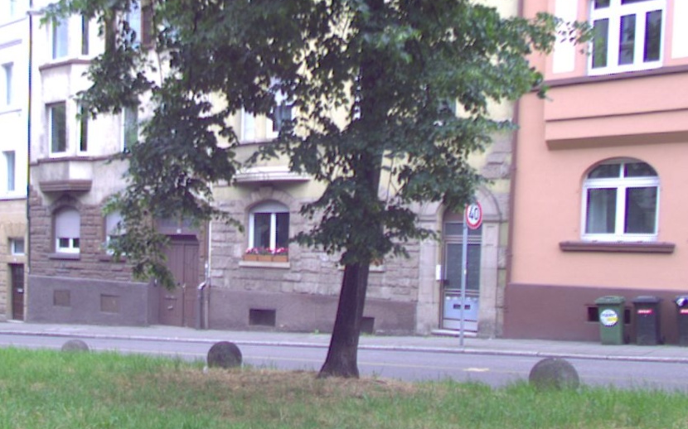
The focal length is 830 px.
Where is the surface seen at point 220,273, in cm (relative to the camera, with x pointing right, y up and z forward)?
(-358, -164, 2350)

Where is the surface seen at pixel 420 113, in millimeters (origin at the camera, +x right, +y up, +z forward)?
(703, 943, 8307)

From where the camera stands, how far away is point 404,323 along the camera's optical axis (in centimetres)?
1999

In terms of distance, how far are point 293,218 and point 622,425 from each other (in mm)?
15994

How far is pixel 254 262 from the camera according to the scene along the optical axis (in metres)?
22.8

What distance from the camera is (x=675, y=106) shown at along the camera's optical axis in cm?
1703

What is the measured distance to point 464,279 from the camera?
673 inches

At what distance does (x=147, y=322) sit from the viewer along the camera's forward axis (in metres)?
25.0

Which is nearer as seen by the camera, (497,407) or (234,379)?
(497,407)

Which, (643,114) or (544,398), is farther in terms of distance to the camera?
(643,114)

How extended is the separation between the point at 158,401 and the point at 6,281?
24307 mm

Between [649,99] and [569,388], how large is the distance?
10271 mm

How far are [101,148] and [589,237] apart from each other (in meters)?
15.7

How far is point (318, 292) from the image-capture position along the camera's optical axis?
2153cm

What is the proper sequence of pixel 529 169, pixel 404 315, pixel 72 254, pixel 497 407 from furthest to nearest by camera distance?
pixel 72 254 > pixel 404 315 > pixel 529 169 > pixel 497 407

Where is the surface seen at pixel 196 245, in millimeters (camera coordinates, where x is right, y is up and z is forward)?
(-4473, -905, 24626)

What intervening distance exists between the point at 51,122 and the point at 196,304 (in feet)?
28.5

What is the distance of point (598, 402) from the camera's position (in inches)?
284

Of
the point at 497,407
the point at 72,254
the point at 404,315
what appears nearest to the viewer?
the point at 497,407

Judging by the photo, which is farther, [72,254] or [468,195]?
[72,254]

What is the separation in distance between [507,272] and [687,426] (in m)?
12.5

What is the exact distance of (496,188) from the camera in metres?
7.42

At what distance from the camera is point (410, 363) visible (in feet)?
48.0
